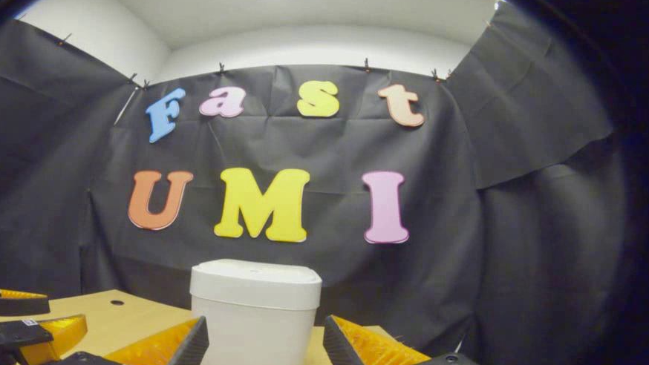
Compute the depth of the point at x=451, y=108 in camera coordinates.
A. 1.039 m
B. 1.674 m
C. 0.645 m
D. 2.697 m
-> A
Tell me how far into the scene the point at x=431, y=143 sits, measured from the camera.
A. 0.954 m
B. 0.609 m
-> A
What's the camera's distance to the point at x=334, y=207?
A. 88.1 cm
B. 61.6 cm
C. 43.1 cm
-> A
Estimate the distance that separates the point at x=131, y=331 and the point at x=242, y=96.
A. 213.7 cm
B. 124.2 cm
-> B
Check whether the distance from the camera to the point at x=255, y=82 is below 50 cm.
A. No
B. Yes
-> A
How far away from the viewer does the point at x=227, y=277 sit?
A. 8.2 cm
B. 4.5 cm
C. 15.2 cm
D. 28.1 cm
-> D
